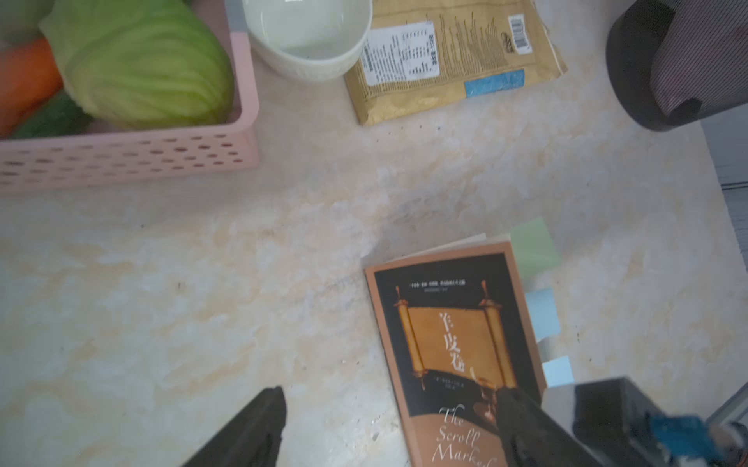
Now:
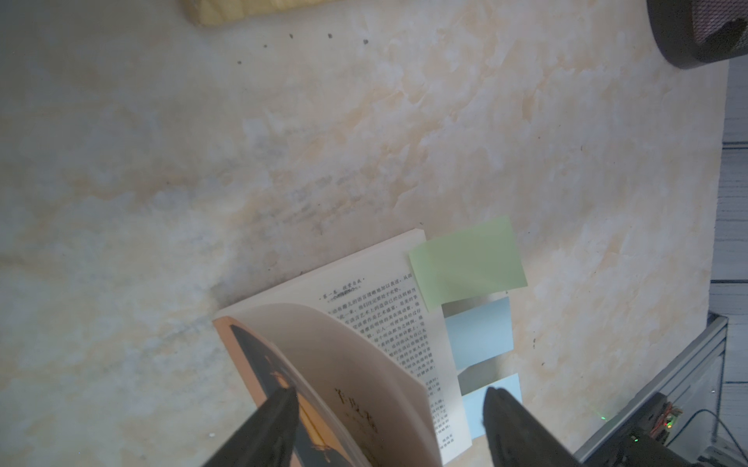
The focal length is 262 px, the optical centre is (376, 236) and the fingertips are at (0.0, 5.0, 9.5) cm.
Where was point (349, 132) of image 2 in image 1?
[430, 174]
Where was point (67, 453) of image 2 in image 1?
[269, 353]
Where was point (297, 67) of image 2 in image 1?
[404, 142]
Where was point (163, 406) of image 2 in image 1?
[320, 333]
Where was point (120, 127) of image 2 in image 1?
[323, 171]
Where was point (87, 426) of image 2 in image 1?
[281, 337]
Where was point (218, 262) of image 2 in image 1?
[358, 243]
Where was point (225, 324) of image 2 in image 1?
[372, 271]
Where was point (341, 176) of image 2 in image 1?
[426, 198]
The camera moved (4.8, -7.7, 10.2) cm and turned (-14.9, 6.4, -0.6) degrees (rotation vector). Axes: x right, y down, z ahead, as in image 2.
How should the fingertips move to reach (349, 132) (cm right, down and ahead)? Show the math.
Match in image 1: (430, 174)
Lens distortion: small
Without the rotation = (430, 174) rotated by (14.9, -6.4, 0.6) degrees = (405, 98)
Disparity in x = 405 − 349 = 56 px
Pixels from centre = 405 − 376 = 29 px
Depth = (focal length × move right − pixels from centre × move ahead) / disparity = (262 × 4.8 − 29 × 10.2) / 56 = (1257.6 − 295.8) / 56 = 961.8 / 56 = 17.2 cm
Right of the camera ≈ -1.8 cm
Down from the camera ≈ -6.4 cm
Offset = (right, down, depth) − fingertips = (-1.8, -6.4, 17.2) − (0.0, 5.0, 9.5) = (-1.8, -11.4, 7.7) cm
Between the fingers? no
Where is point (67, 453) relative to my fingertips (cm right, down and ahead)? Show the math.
Match in image 1: (269, 353)
Lens distortion: small
Without the rotation = (269, 353) rotated by (14.9, -6.4, 0.6) degrees = (242, 281)
Disparity in x = 242 − 67 = 175 px
Pixels from centre = 242 − 376 = -134 px
Depth = (focal length × move right − pixels from centre × move ahead) / disparity = (262 × 4.8 − (-134) × 10.2) / 175 = (1257.6 − (-1366.8)) / 175 = 2624.4 / 175 = 15.0 cm
Right of the camera ≈ -17.8 cm
Down from the camera ≈ 11.7 cm
Offset = (right, down, depth) − fingertips = (-17.8, 11.7, 15.0) − (0.0, 5.0, 9.5) = (-17.8, 6.7, 5.5) cm
Between the fingers? no
